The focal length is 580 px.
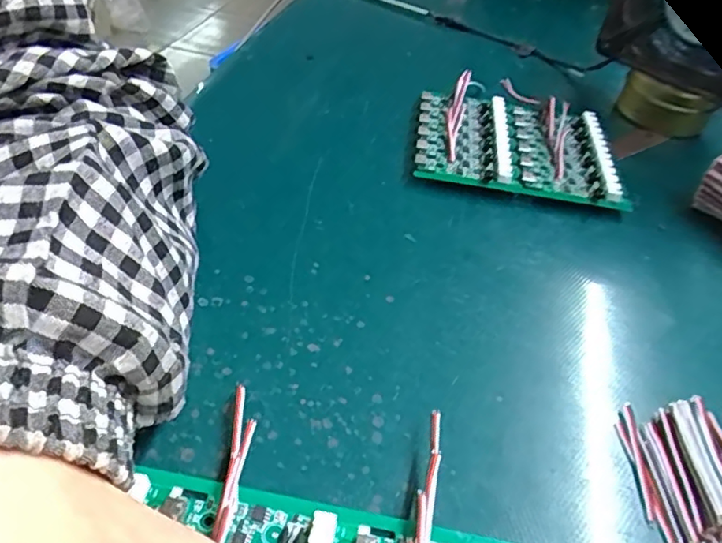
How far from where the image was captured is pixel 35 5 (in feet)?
0.703

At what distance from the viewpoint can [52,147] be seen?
19.1cm

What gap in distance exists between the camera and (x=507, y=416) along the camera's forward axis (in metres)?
0.232

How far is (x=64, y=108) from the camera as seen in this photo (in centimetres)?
22.2

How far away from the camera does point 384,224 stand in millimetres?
305

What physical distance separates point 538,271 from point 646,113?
0.197 m

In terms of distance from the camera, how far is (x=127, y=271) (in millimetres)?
180

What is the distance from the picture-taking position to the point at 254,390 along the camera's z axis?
226mm

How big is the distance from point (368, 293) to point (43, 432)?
161mm

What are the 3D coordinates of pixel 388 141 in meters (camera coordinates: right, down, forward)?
(0.017, -0.083, 0.369)

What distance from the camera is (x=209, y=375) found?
9.05 inches

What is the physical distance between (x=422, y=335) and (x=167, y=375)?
119 millimetres

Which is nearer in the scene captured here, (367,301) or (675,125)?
(367,301)

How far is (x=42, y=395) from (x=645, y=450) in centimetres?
20.9

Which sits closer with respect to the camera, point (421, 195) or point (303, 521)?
point (303, 521)

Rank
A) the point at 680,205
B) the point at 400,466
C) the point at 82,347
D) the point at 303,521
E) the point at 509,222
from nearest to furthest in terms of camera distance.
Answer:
the point at 82,347, the point at 303,521, the point at 400,466, the point at 509,222, the point at 680,205

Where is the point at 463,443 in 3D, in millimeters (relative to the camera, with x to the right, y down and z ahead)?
(39, 65, 220)

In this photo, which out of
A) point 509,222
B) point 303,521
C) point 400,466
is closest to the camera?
point 303,521

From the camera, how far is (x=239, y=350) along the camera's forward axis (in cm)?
24.0

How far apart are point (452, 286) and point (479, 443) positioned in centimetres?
8.4

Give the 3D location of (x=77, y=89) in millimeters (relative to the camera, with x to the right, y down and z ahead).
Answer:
(-112, -72, 228)

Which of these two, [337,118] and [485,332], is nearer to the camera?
[485,332]
